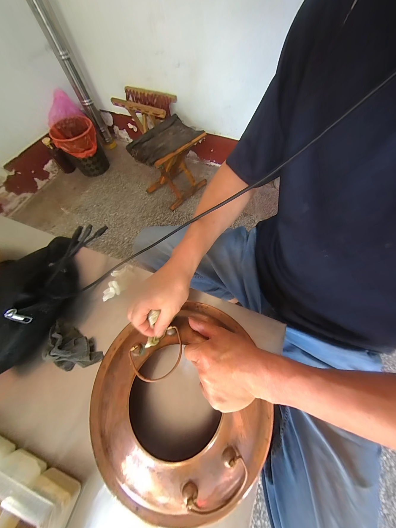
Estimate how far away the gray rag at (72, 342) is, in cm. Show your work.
Edge pixels: (49, 333), (101, 361)
Actual size: about 10.4 cm
Size in the image = sqrt((101 - 49)^2 + (361 - 333)^2) = 59 px
Focal length: about 170 px
Distance from the camera = focal length * actual size / size in the image = 170 * 10.4 / 59 = 30.0 cm
